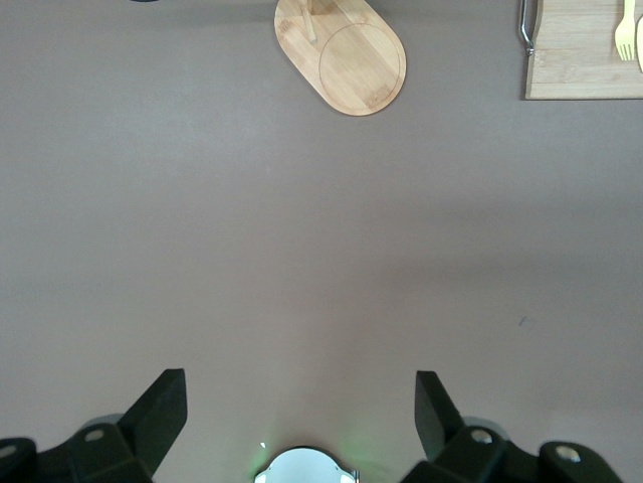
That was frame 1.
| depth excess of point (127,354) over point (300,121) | 4 inches |
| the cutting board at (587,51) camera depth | 22 inches |
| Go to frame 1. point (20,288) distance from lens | 26 inches |
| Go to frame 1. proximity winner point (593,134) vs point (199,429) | point (593,134) |
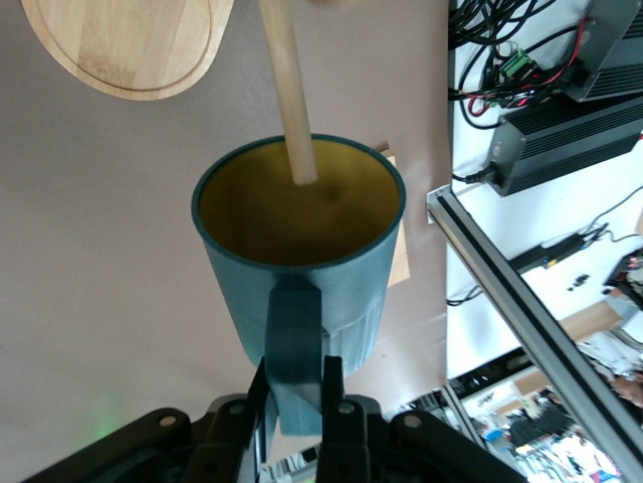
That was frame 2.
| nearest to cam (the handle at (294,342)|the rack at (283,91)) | the handle |
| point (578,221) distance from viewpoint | 36 inches |
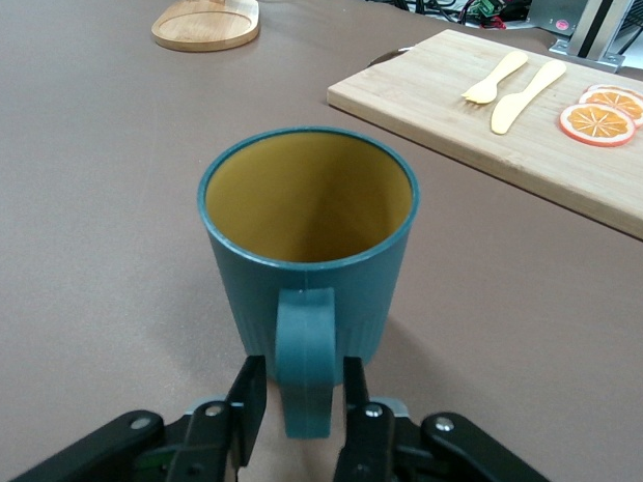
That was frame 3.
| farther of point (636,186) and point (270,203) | point (636,186) |
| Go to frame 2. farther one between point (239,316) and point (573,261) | point (573,261) |
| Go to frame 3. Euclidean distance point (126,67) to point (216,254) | 17 inches |
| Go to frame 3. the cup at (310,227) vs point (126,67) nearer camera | the cup at (310,227) |
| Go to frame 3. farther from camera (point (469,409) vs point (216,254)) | point (469,409) |
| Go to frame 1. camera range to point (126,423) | 5 inches |
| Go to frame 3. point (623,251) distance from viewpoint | 10 inches |
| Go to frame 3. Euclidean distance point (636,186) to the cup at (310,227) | 10 inches |
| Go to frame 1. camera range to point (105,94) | 24 inches |
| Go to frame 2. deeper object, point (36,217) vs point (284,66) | point (36,217) |
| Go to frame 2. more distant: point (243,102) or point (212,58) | point (243,102) |
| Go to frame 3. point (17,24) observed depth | 22 inches |
